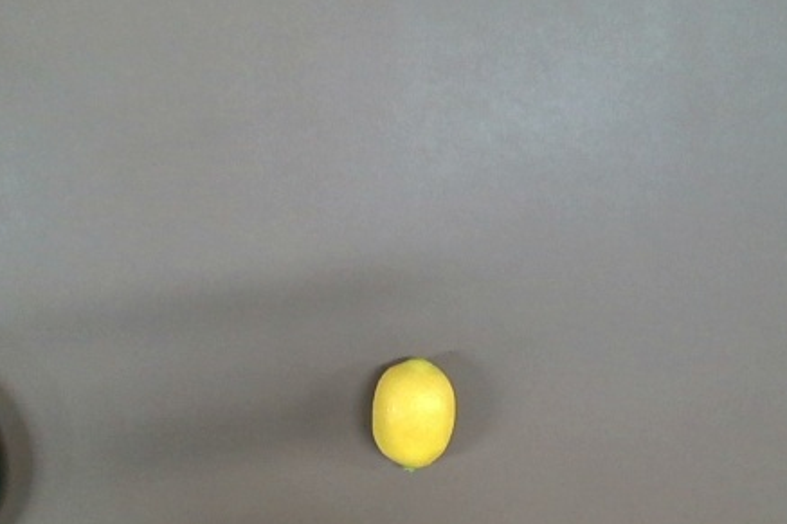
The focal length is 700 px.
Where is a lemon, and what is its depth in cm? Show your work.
Pixel: (415, 413)
Opposite edges: (413, 359), (413, 470)
Apparent span = 470 - 359 = 111 px
Physical span ~ 8.5 cm
Depth = focal length * physical span / apparent span = 700 * 8.5 / 111 = 53.6 cm
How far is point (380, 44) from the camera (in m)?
0.509
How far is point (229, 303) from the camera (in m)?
0.553
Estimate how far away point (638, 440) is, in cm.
57.1
